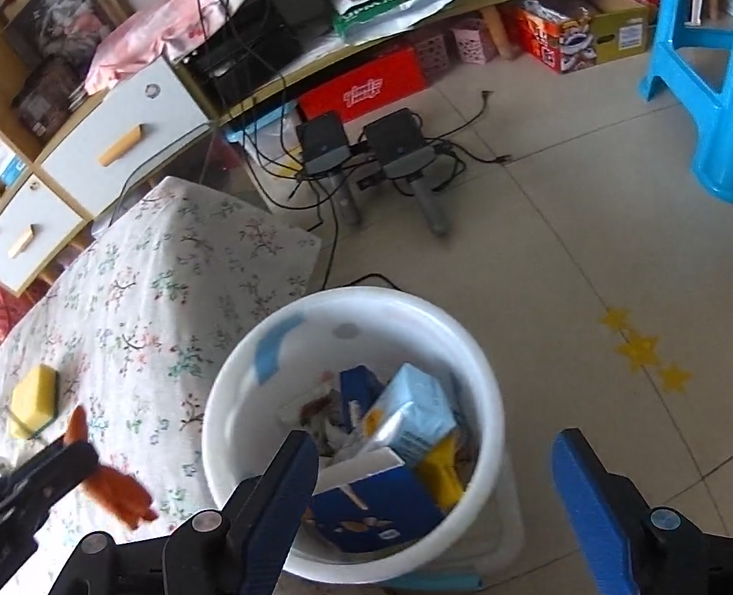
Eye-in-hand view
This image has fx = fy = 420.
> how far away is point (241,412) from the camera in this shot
Around 27.9 cm.
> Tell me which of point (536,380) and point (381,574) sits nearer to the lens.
Point (381,574).
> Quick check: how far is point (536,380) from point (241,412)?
Around 37.9 cm.
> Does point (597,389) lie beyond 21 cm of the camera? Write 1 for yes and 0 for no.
1
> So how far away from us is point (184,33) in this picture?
Around 61.7 cm.
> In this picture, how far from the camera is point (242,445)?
Around 26.8 cm.
